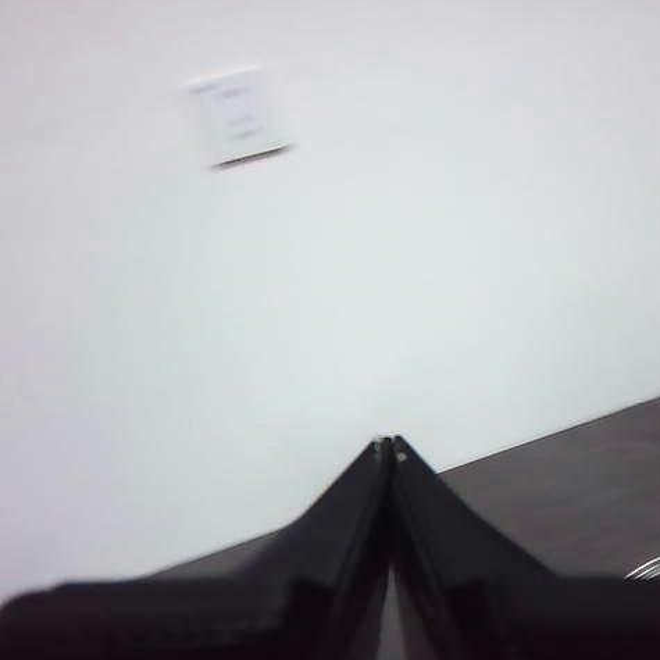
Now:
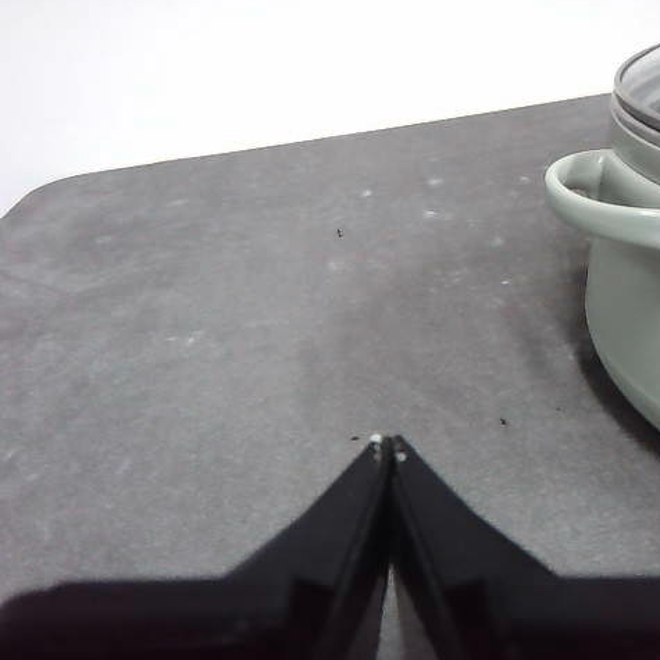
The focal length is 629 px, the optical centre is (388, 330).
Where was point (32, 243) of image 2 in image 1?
out of view
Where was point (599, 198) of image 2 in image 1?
out of view
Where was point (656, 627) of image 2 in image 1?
on the gripper
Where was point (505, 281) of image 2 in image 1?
out of view
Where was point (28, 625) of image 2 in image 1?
on the gripper
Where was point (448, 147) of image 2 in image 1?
hidden
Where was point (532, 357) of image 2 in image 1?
out of view
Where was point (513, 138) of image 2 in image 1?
hidden
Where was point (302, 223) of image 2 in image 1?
out of view
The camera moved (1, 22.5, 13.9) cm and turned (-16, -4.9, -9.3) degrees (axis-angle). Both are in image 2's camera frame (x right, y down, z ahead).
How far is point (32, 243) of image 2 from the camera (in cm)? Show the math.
In image 1: out of view, so can't triangulate
Depth ~ 58.3 cm
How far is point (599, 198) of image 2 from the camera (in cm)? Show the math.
In image 1: out of view, so can't triangulate
Depth ~ 26.0 cm
